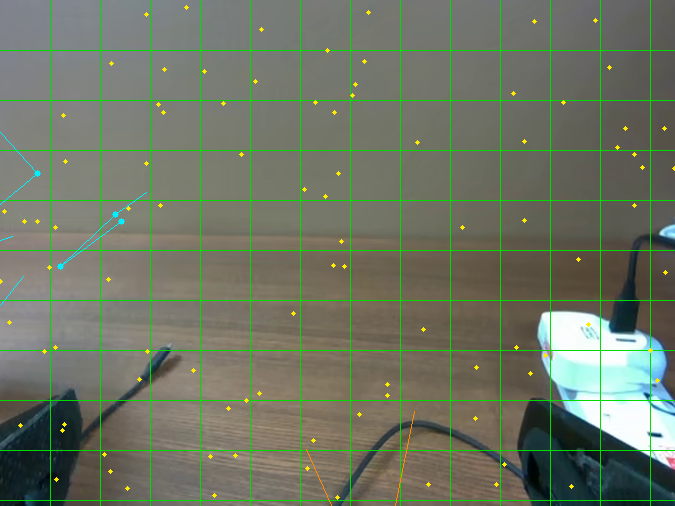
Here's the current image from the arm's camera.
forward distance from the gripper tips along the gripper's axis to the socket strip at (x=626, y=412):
15 cm.
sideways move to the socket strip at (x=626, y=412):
21 cm to the right.
